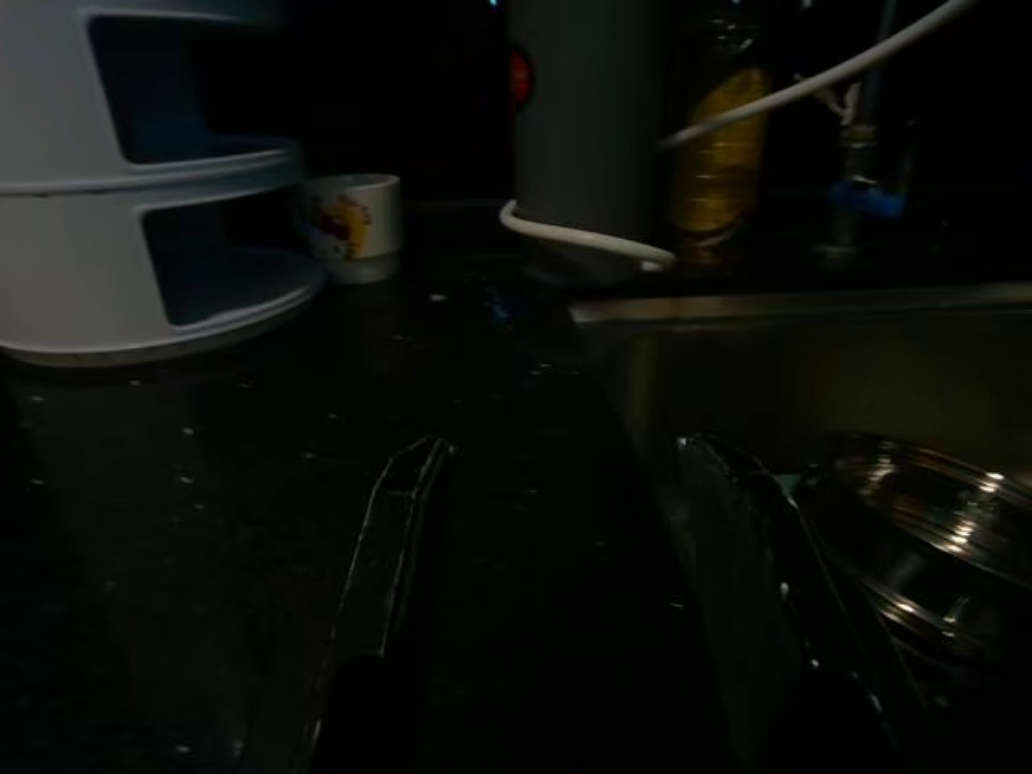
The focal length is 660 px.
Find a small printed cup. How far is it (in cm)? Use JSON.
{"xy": [349, 216], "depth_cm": 50.1}
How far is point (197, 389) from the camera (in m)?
0.363
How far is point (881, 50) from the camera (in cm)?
41.5
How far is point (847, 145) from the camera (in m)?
0.526
